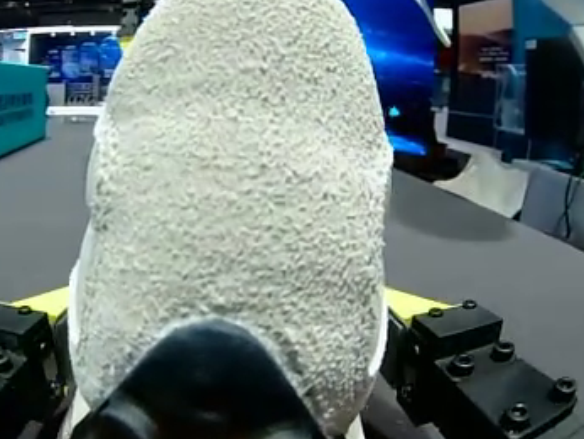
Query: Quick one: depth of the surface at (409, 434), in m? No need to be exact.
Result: 0.11m
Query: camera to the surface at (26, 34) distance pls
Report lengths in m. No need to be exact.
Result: 3.97m
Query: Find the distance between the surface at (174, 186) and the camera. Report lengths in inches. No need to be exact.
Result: 2in
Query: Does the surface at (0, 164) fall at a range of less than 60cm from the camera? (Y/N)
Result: Y
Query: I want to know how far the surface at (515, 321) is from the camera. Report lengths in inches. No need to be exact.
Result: 7in
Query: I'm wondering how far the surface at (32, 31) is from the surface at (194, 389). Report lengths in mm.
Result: 6399mm
